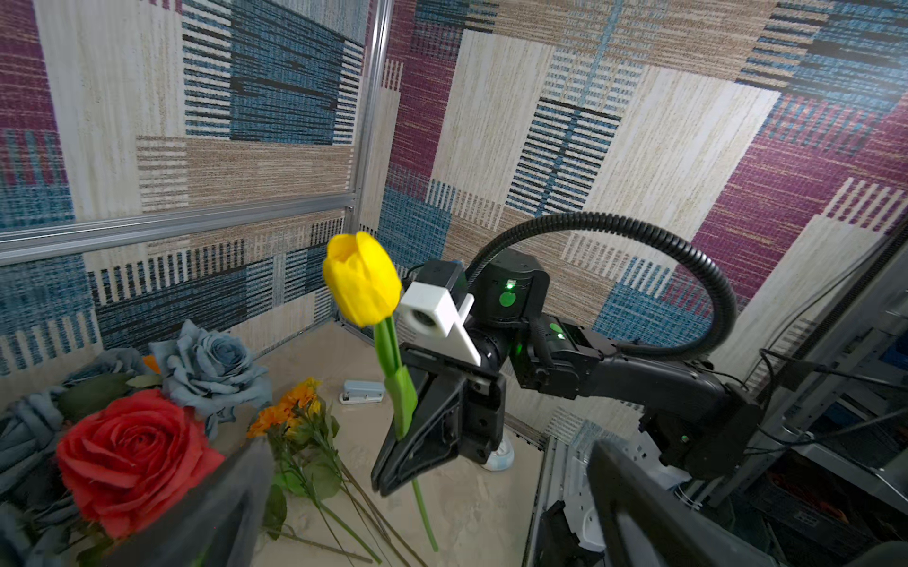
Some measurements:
Break down the path from the hand to the yellow tulip at (363,277) into its three gripper-frame parts. Report lengths in meters.
0.03 to the left, then 0.02 up, then 0.07 forward
